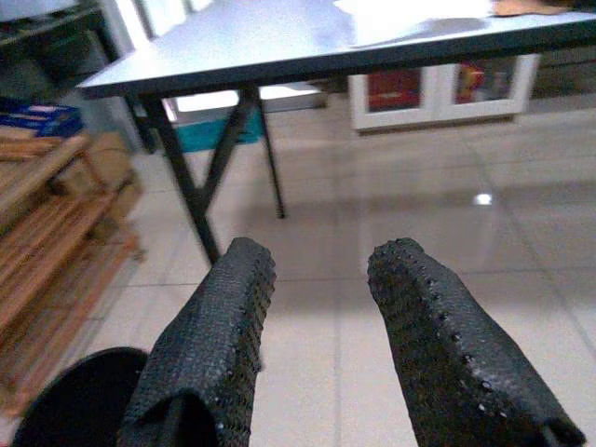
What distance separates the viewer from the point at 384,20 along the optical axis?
371mm

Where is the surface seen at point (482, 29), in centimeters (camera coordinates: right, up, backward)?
(19.2, 19.8, -38.8)

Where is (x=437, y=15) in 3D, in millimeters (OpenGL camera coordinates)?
(137, 202, -369)

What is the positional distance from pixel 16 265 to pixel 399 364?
1081mm

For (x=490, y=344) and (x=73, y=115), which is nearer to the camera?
(x=490, y=344)

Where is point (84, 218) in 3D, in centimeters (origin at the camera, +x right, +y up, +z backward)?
(-57.5, 0.5, -100.8)

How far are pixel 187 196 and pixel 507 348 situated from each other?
23.34 inches

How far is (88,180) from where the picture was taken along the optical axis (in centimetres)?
121.6

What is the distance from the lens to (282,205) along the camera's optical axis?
4.113ft

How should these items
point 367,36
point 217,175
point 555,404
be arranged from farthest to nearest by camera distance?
point 217,175 > point 367,36 > point 555,404

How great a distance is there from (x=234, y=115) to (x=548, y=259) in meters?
0.875

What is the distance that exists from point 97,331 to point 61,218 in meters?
0.324

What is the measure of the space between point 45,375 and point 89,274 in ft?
1.041

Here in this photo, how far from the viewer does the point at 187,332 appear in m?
0.062

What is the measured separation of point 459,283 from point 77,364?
0.765 metres

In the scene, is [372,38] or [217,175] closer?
[372,38]

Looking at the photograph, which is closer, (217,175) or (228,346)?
(228,346)

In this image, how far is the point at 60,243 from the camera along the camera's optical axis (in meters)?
0.941

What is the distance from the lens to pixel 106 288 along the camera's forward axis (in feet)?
3.740

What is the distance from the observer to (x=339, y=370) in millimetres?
833

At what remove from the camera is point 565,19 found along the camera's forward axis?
0.373 m

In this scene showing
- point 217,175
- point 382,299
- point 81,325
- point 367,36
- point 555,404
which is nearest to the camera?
point 555,404

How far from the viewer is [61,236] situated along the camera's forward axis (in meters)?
1.005
